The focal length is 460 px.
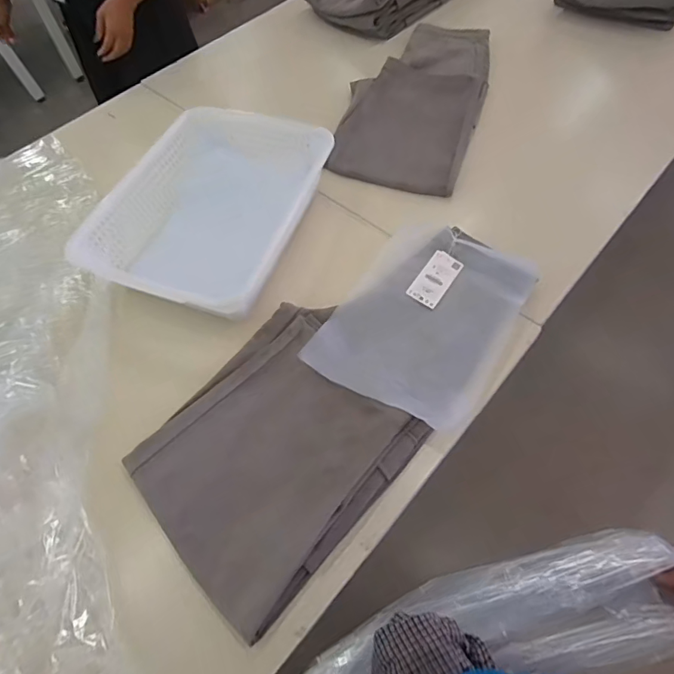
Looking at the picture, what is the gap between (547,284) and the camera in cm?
204.1

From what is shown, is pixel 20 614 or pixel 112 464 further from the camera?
pixel 112 464

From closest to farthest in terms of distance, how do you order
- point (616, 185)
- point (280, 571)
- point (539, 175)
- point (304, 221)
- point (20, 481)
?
point (280, 571) → point (20, 481) → point (304, 221) → point (616, 185) → point (539, 175)

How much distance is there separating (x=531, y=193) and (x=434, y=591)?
174.1 centimetres

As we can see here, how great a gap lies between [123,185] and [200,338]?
316 mm

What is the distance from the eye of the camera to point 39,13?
1.860 metres

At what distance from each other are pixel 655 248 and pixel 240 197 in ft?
4.243

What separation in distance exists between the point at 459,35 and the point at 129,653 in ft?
4.523

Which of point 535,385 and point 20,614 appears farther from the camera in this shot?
point 535,385

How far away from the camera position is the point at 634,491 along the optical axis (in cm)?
173.3

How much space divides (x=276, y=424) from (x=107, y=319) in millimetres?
359

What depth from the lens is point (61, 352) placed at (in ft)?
2.483

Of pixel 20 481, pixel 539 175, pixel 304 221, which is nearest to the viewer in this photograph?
pixel 20 481

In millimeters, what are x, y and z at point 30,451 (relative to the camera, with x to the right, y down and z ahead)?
(-441, 161, 683)

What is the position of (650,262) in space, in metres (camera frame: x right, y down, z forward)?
(0.995, -0.241, 1.459)

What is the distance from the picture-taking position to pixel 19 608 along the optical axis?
23.86 inches

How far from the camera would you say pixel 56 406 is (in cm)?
71.4

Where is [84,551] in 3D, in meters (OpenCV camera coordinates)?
(-0.323, 0.270, 0.617)

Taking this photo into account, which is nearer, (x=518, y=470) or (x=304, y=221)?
(x=304, y=221)

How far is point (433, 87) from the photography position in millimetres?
1031

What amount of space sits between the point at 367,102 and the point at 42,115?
1.935 metres

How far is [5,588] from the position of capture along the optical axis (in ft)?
2.000

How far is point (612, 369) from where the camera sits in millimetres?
1716
